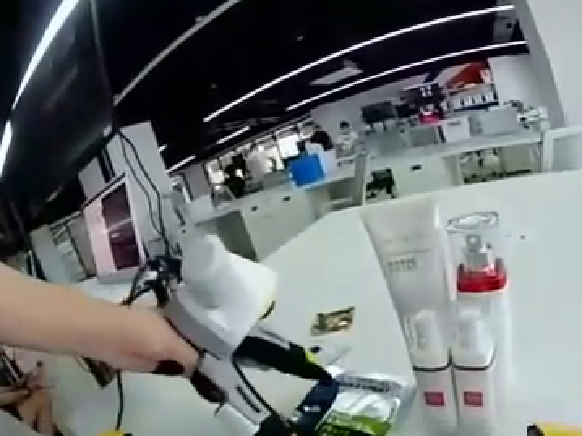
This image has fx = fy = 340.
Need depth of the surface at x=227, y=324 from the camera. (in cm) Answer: 24.1 centimeters.
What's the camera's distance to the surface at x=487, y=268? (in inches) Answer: 8.3 inches.
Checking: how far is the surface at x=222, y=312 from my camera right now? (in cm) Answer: 24.3 centimeters.
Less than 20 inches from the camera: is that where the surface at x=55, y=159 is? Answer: No.
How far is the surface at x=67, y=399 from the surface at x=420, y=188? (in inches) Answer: 95.7 inches.
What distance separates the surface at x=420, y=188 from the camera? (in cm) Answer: 240.4 centimeters.
